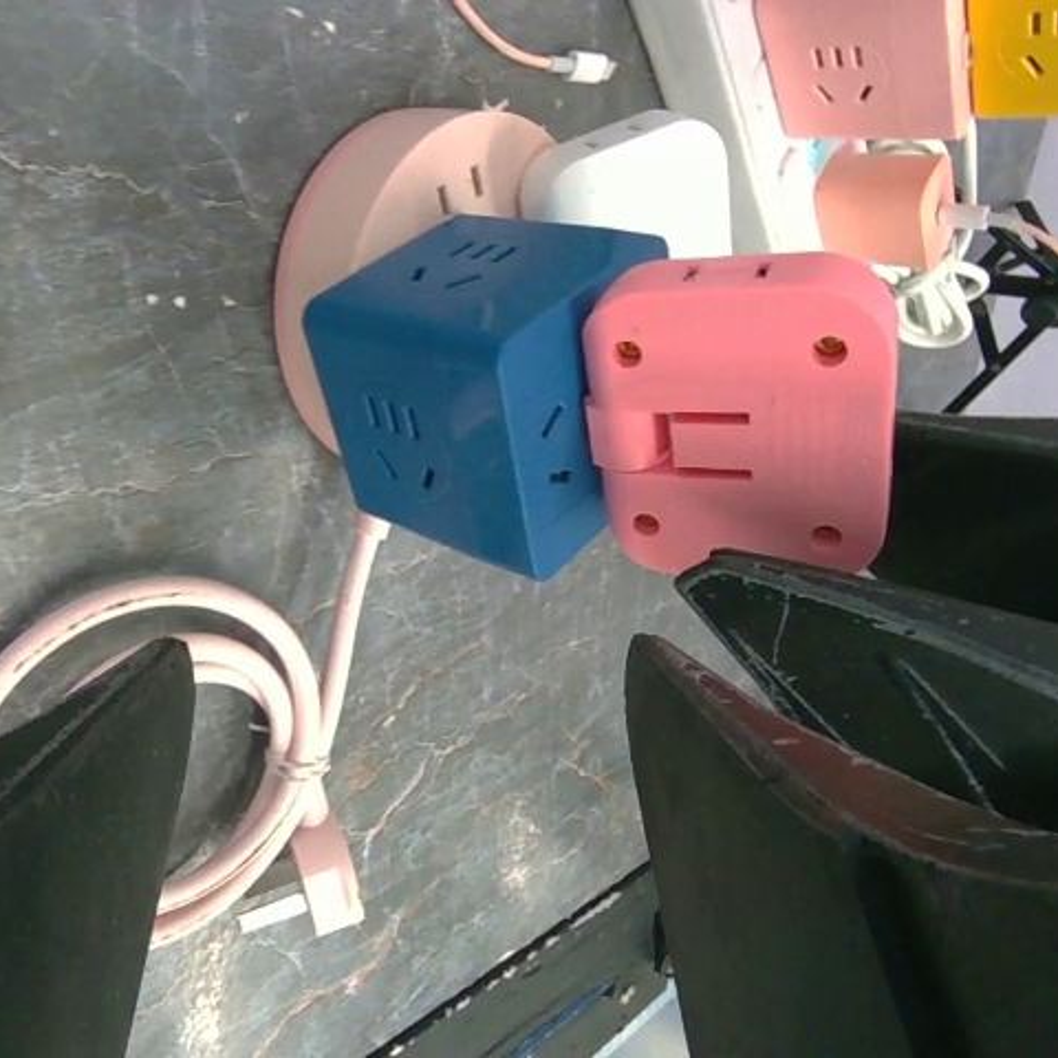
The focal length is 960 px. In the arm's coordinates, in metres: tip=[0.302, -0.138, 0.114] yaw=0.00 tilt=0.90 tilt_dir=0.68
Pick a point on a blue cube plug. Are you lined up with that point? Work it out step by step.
Blue cube plug: at (444, 331)
Going straight down, the gripper lands at: (81, 496)
Gap right in the picture ≈ 0.046 m
Gap up in the picture ≈ 0.040 m
Picture right, in the arm's axes = (cos(yaw), sin(yaw)) = (cos(0.00), sin(0.00)) = (1.000, 0.000)
Picture up, in the arm's axes = (-sin(yaw), cos(yaw)) = (0.000, 1.000)
Move = gap right * picture right + gap up * picture up = 0.046 * (1.000, 0.000) + 0.040 * (0.000, 1.000) = (0.046, 0.040) m
Goal = tip + move = (0.302, -0.138) + (0.046, 0.040) = (0.348, -0.098) m
Distance to move = sqrt(0.046^2 + 0.040^2) = 0.061 m
Lined up (within 0.02 m)? 0.061 >= 0.02, so no
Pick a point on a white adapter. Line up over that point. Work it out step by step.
White adapter: at (638, 177)
Going straight down, the gripper lands at: (81, 496)
Gap right in the picture ≈ 0.130 m
Gap up in the picture ≈ 0.068 m
Picture right, in the arm's axes = (cos(yaw), sin(yaw)) = (cos(0.00), sin(0.00)) = (1.000, 0.000)
Picture up, in the arm's axes = (-sin(yaw), cos(yaw)) = (0.000, 1.000)
Move = gap right * picture right + gap up * picture up = 0.130 * (1.000, 0.000) + 0.068 * (0.000, 1.000) = (0.130, 0.068) m
Goal = tip + move = (0.302, -0.138) + (0.130, 0.068) = (0.432, -0.070) m
Distance to move = sqrt(0.130^2 + 0.068^2) = 0.147 m
Already lined up (within 0.02 m)? 0.147 >= 0.02, so no
